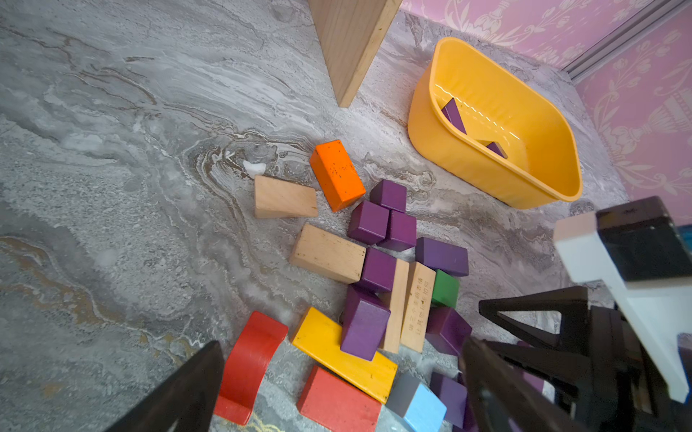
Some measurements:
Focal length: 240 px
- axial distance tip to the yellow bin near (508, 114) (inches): 13.7
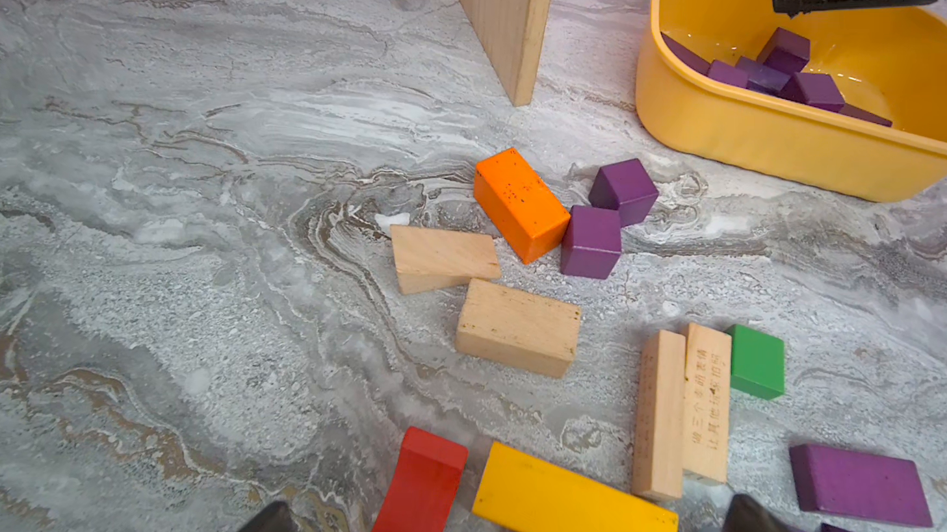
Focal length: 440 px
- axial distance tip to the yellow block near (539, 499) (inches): 2.7
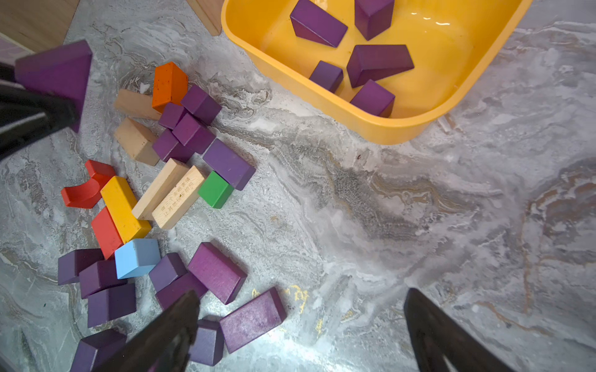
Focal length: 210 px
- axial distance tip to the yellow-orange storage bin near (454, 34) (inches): 7.4
